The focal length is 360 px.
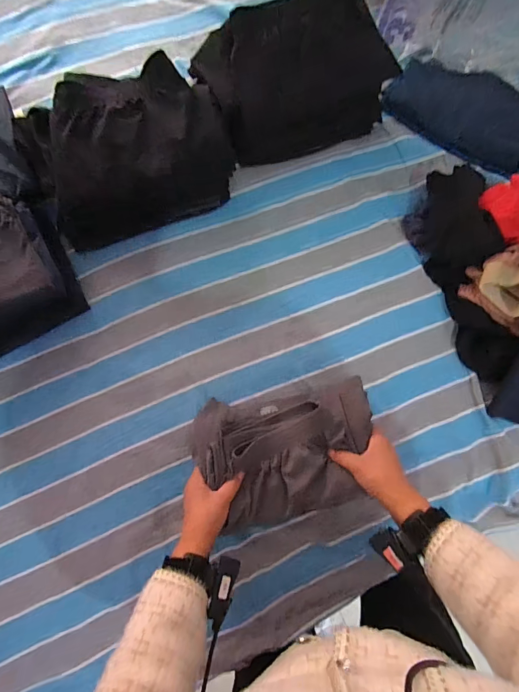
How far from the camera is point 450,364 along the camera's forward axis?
63.5 centimetres

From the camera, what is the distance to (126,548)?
57.8cm

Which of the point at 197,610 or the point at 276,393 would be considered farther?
the point at 276,393

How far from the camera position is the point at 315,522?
0.604 meters

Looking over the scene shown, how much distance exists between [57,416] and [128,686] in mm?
397

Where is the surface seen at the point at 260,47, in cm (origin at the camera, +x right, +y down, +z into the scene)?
(0.1, -48.2, 58.3)

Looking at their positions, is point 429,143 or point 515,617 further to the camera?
point 429,143

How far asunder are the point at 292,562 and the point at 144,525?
0.250 metres

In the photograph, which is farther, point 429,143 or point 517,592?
point 429,143

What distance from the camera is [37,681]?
0.563 m

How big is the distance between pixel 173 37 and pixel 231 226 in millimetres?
454

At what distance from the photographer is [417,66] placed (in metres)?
0.706

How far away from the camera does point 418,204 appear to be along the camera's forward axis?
675 mm

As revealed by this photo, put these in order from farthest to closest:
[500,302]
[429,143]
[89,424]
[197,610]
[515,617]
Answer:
[429,143]
[89,424]
[500,302]
[197,610]
[515,617]

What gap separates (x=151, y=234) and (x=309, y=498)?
522 millimetres

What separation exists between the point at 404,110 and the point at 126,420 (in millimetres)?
798

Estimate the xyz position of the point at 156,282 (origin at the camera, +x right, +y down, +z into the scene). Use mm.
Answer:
(-191, -118, 669)

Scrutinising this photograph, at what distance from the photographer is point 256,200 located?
0.666m

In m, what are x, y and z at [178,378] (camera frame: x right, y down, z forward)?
(-0.145, 0.059, 0.644)

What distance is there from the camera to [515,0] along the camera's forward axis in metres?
0.729

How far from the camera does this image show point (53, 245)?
2.069 feet

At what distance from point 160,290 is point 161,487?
13.73 inches

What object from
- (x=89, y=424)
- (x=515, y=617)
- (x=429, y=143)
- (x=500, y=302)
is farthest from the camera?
(x=429, y=143)
